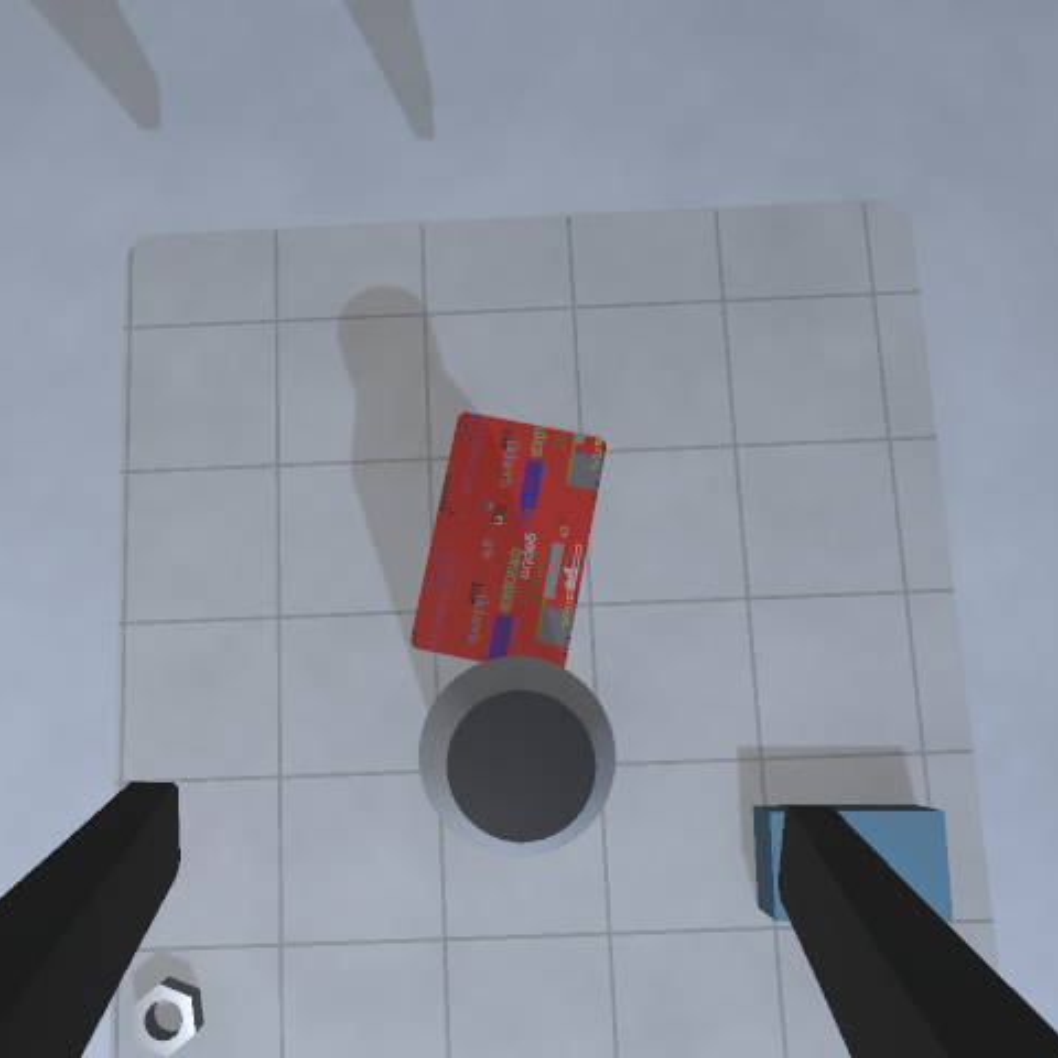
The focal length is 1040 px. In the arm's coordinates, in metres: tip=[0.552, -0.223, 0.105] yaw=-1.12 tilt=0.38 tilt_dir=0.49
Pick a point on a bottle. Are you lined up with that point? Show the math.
Bottle: at (516, 757)
Going straight down, the gripper lands at: (485, 789)
Error right in the image ≈ 0.006 m
Error up in the image ≈ 0.007 m
Image right, in the arm's axes = (cos(yaw), sin(yaw)) = (cos(-1.12), sin(-1.12)) = (0.436, -0.900)
Image up, in the arm's axes = (-sin(yaw), cos(yaw)) = (0.900, 0.436)
Move = error right × image right + error up × image up = 0.006 × (0.436, -0.900) + 0.007 × (0.900, 0.436) = (0.009, -0.002) m
Goal = tip + move = (0.552, -0.223) + (0.009, -0.002) = (0.561, -0.225) m
Distance to move = √(0.009² + (-0.002)²) = 0.009 m
Lined up (within 0.02 m)? 0.009 < 0.02, so yes
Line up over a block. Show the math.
Block: at (887, 829)
Going straight down, the gripper lands at: (485, 789)
Error right in the image ≈ 0.124 m
Error up in the image ≈ -0.017 m
Image right, in the arm's axes = (cos(yaw), sin(yaw)) = (cos(-1.12), sin(-1.12)) = (0.436, -0.900)
Image up, in the arm's axes = (-sin(yaw), cos(yaw)) = (0.900, 0.436)
Move = error right × image right + error up × image up = 0.124 × (0.436, -0.900) + (-0.017) × (0.900, 0.436) = (0.039, -0.119) m
Goal = tip + move = (0.552, -0.223) + (0.039, -0.119) = (0.591, -0.342) m
Distance to move = √(0.039² + (-0.119)²) = 0.125 m
Lined up to begin with (within 0.02 m)? 0.125 ≥ 0.02, so no
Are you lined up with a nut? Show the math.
Nut: at (153, 1030)
Going straight down, the gripper lands at: (485, 789)
Error right in the image ≈ -0.106 m
Error up in the image ≈ -0.090 m
Image right, in the arm's axes = (cos(yaw), sin(yaw)) = (cos(-1.12), sin(-1.12)) = (0.436, -0.900)
Image up, in the arm's axes = (-sin(yaw), cos(yaw)) = (0.900, 0.436)
Move = error right × image right + error up × image up = -0.106 × (0.436, -0.900) + (-0.090) × (0.900, 0.436) = (-0.127, 0.056) m
Goal = tip + move = (0.552, -0.223) + (-0.127, 0.056) = (0.425, -0.167) m
Distance to move = √((-0.127)² + 0.056²) = 0.139 m
Lined up (within 0.02 m)? 0.139 ≥ 0.02, so no
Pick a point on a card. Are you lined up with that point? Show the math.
Card: at (510, 541)
Going straight down, the gripper lands at: (485, 789)
Error right in the image ≈ 0.005 m
Error up in the image ≈ 0.074 m
Image right, in the arm's axes = (cos(yaw), sin(yaw)) = (cos(-1.12), sin(-1.12)) = (0.436, -0.900)
Image up, in the arm's axes = (-sin(yaw), cos(yaw)) = (0.900, 0.436)
Move = error right × image right + error up × image up = 0.005 × (0.436, -0.900) + 0.074 × (0.900, 0.436) = (0.069, 0.028) m
Goal = tip + move = (0.552, -0.223) + (0.069, 0.028) = (0.621, -0.195) m
Distance to move = √(0.069² + 0.028²) = 0.074 m
Lined up (within 0.02 m)? 0.074 ≥ 0.02, so no
